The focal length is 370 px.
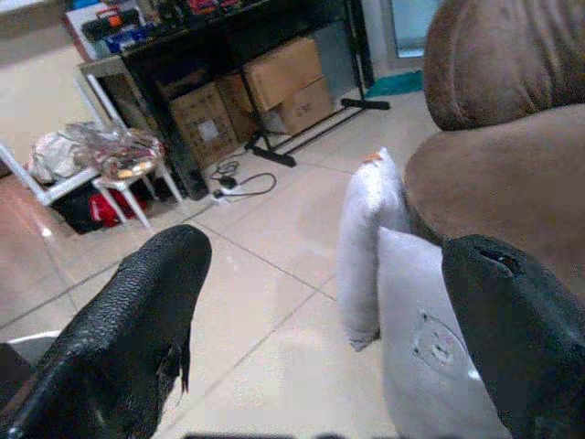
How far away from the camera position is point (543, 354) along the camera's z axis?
0.061 m

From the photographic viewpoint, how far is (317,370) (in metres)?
0.883

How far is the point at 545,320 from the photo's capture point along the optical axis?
2.43 inches

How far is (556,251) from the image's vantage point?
46.8 centimetres

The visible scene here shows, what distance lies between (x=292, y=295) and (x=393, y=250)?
0.567m

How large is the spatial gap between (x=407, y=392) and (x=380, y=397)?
0.782 ft

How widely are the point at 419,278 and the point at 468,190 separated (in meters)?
0.184

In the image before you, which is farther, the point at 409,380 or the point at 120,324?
the point at 409,380

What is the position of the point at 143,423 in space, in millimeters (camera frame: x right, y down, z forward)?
(-28, 37, 68)

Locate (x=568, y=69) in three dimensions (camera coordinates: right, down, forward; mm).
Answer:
(536, -298, 734)

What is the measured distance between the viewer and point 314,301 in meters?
1.062

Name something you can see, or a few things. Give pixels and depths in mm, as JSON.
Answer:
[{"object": "grey pillows", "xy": [411, 311], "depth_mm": 526}]

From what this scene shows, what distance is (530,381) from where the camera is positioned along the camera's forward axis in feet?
0.210

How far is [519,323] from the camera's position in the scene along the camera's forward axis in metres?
0.068

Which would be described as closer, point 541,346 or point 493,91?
point 541,346

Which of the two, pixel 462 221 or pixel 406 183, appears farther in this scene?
pixel 406 183

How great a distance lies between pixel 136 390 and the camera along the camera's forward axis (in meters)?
0.065

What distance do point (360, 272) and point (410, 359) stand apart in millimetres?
264
